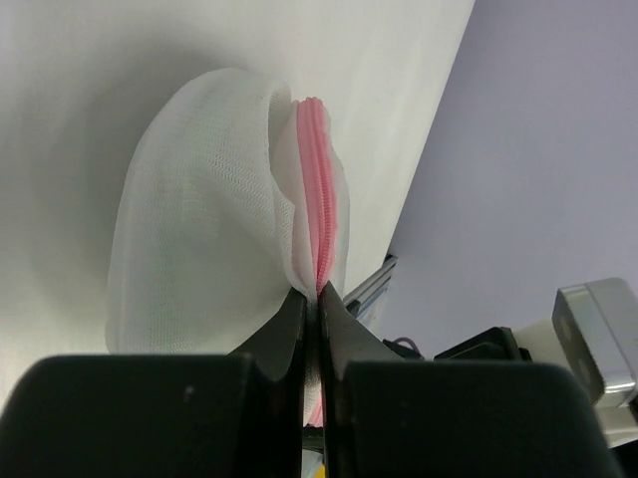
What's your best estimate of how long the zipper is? Approx. 6.3 centimetres
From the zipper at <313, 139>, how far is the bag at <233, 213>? Approx. 3.6 centimetres
